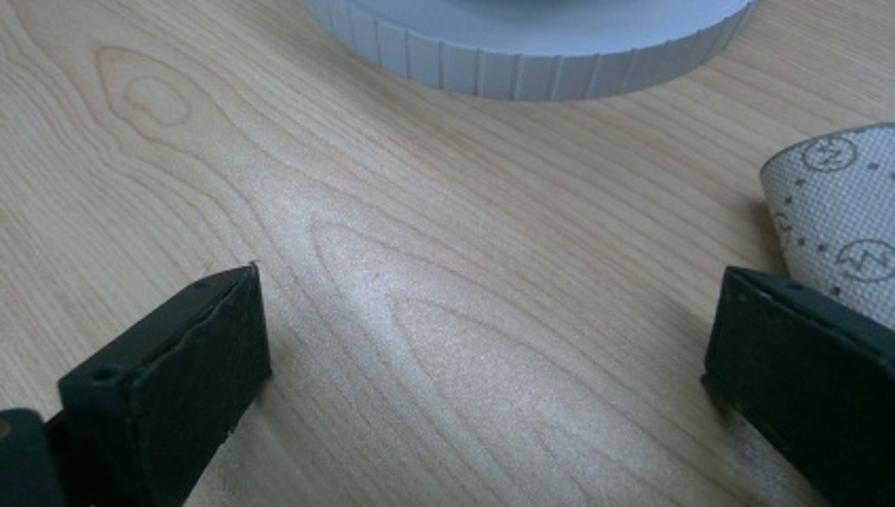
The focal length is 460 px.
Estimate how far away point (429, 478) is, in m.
0.086
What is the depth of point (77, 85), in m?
0.133
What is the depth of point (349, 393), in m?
0.093
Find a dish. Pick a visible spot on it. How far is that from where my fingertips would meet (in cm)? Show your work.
Where the fingertips would meet: at (483, 280), depth ≈ 11.2 cm
Dish: at (528, 53), depth ≈ 11.6 cm
Ahead = object depth − fingertip depth = 11.6 − 11.2 = 0.4 cm
Right of the fingertips ≈ 1.2 cm
Down from the fingertips ≈ -5.7 cm
Distance = √(ahead² + right² + down²) = √(0.4² + 1.2² + (-5.7)²) = 5.8 cm
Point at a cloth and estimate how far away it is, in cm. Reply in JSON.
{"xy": [834, 227], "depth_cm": 8.7}
